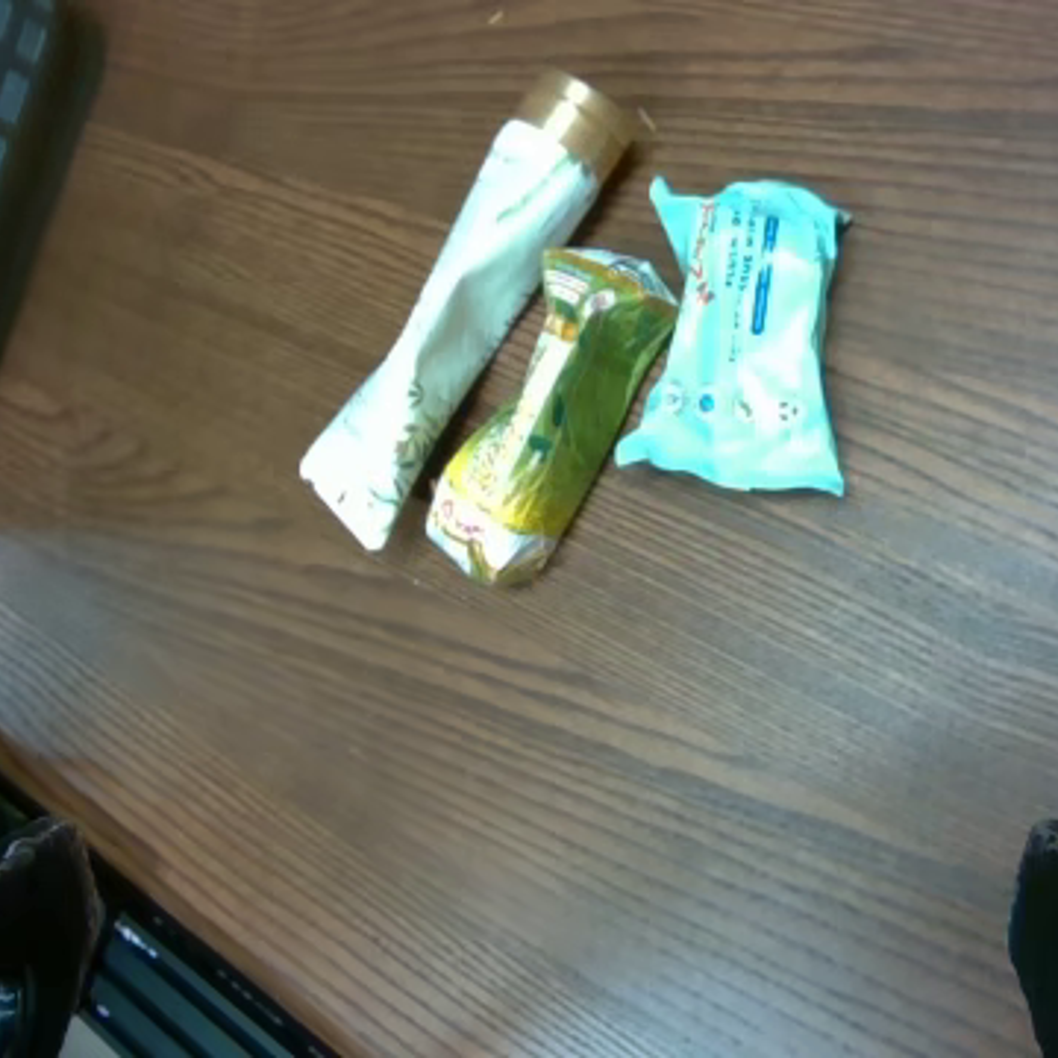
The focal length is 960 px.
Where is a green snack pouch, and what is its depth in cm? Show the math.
Pixel: (527, 465)
Endpoints: (474, 577), (625, 255)
Size in the image = sqrt((625 - 474)^2 + (577 - 255)^2) = 356 px
True size: about 14.3 cm
Distance from the camera = focal length * true size / size in the image = 960 * 14.3 / 356 = 38.6 cm
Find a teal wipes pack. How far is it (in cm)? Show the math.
Pixel: (736, 421)
Endpoints: (728, 485), (746, 183)
Size in the image = sqrt((746 - 728)^2 + (485 - 183)^2) = 303 px
True size: about 11.7 cm
Distance from the camera = focal length * true size / size in the image = 960 * 11.7 / 303 = 37.1 cm
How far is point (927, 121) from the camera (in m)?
0.370
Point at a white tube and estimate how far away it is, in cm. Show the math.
Pixel: (565, 136)
Endpoints: (335, 515), (591, 93)
Size in the image = sqrt((591 - 335)^2 + (515 - 93)^2) = 494 px
True size: about 20.7 cm
Distance from the camera = focal length * true size / size in the image = 960 * 20.7 / 494 = 40.2 cm
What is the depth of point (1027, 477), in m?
0.340
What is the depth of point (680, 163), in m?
0.412
